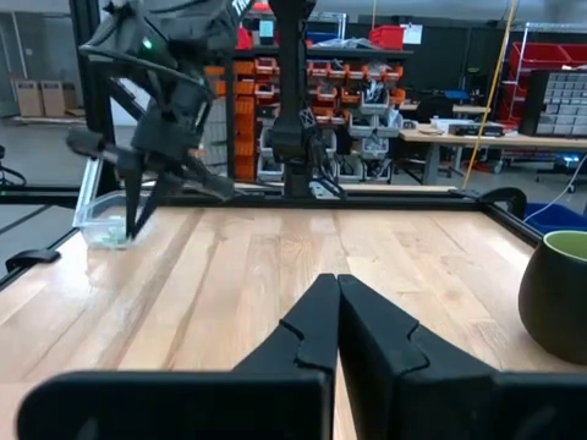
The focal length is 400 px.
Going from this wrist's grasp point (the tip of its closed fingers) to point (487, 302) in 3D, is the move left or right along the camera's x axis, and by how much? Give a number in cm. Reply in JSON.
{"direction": "right", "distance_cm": 21.9}

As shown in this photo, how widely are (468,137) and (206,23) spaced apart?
6.632 feet

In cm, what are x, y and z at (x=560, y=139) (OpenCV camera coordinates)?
(147.3, -44.2, 217.5)

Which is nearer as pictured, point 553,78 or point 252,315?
point 252,315

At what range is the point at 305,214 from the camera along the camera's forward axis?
72.7cm

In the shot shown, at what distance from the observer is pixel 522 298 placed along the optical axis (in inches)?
15.76

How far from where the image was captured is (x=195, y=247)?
578 millimetres

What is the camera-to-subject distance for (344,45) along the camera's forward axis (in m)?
2.116

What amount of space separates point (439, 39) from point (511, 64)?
0.683m

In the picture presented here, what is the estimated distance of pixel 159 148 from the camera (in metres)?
0.406

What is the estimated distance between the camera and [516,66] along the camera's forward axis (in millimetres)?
3511

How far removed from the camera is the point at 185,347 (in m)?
0.370

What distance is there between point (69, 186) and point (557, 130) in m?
2.450

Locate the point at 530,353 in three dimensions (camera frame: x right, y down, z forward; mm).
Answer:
(229, 129, 381)

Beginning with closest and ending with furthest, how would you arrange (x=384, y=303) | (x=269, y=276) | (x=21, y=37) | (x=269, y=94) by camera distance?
(x=384, y=303)
(x=269, y=276)
(x=269, y=94)
(x=21, y=37)

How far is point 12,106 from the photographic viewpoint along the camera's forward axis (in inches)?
189.19

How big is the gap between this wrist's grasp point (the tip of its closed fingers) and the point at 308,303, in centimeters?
2.6

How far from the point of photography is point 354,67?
2150mm

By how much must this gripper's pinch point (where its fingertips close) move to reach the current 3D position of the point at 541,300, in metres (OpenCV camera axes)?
(0.221, 0.056, 0.259)

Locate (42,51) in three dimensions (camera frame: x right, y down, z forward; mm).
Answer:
(-2998, -2007, 4682)

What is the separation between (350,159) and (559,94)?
3.906 feet

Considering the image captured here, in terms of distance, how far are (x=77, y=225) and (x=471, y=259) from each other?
0.578m

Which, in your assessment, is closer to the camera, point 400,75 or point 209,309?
point 209,309

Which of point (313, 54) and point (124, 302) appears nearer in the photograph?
point (124, 302)

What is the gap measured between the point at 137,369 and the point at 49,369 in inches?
2.90

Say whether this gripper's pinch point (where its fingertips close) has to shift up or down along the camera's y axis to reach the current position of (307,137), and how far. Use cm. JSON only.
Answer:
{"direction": "up", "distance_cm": 16.6}

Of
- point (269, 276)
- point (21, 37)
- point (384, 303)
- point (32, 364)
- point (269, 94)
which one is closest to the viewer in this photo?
point (384, 303)
